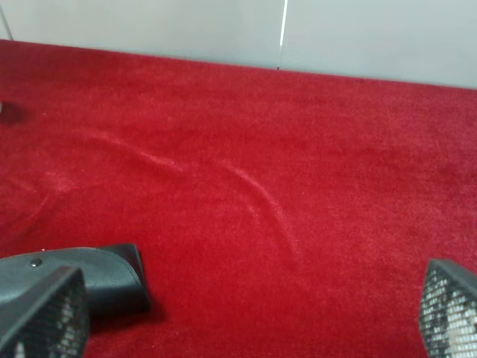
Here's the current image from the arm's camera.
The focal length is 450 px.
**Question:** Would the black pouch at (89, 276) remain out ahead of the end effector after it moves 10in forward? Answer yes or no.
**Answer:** no

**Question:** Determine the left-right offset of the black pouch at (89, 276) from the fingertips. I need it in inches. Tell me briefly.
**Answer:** 4.8in left, more or less.

